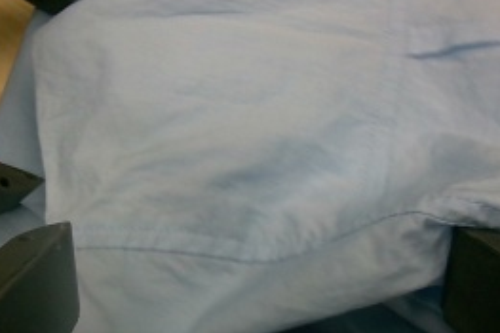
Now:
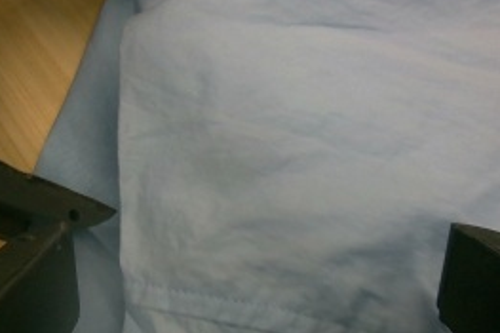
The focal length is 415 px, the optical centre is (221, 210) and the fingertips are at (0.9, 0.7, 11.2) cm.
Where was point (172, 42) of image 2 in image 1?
[72, 41]
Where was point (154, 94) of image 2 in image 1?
[63, 82]
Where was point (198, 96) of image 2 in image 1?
[97, 77]
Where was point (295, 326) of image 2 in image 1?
[194, 244]
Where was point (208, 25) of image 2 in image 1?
[100, 23]
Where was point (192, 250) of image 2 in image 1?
[101, 193]
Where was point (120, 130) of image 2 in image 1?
[38, 115]
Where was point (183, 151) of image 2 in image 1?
[89, 121]
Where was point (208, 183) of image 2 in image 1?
[110, 142]
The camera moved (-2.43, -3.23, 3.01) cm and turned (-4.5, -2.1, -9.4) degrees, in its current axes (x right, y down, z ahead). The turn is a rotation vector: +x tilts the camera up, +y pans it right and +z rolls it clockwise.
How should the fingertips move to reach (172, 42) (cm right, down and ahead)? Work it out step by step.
Match in image 1: (72, 41)
Lens distortion: small
Without the rotation = (72, 41) rotated by (4.5, 2.1, 9.4) degrees = (116, -18)
Shift in y = -18 − 42 = -60 px
Pixels from centre = -18 − 210 = -228 px
Depth = (focal length × move down − pixels from centre × move ahead) ÷ shift = (415 × (-3.23) − (-228) × 3.01) ÷ (-60) = (-1340.45 − (-686.28)) ÷ (-60) = -654.17 ÷ (-60) = 10.9 cm
Right of the camera = (x − centre x) × depth ÷ focal length = (172 − 221) × 10.9 ÷ 415 = -1.3 cm
Down from the camera = (y − centre y) × depth ÷ focal length = (42 − 210) × 10.9 ÷ 415 = -4.4 cm
From the fingertips = (right, down, depth) − fingertips = (-1.3, -4.4, 10.9) − (0.9, 0.7, 11.2) = (-2.2, -5.1, -0.3) cm
Between the fingers? no
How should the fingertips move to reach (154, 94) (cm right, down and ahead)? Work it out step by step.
Match in image 1: (63, 82)
Lens distortion: small
Without the rotation = (63, 82) rotated by (4.5, 2.1, 9.4) degrees = (102, 24)
Shift in y = 24 − 94 = -70 px
Pixels from centre = 24 − 210 = -186 px
Depth = (focal length × move down − pixels from centre × move ahead) ÷ shift = (415 × (-3.23) − (-186) × 3.01) ÷ (-70) = (-1340.45 − (-559.86)) ÷ (-70) = -780.59 ÷ (-70) = 11.2 cm
Right of the camera = (x − centre x) × depth ÷ focal length = (154 − 221) × 11.2 ÷ 415 = -1.8 cm
Down from the camera = (y − centre y) × depth ÷ focal length = (94 − 210) × 11.2 ÷ 415 = -3.1 cm
From the fingertips = (right, down, depth) − fingertips = (-1.8, -3.1, 11.2) − (0.9, 0.7, 11.2) = (-2.7, -3.8, 0.0) cm
Between the fingers? no
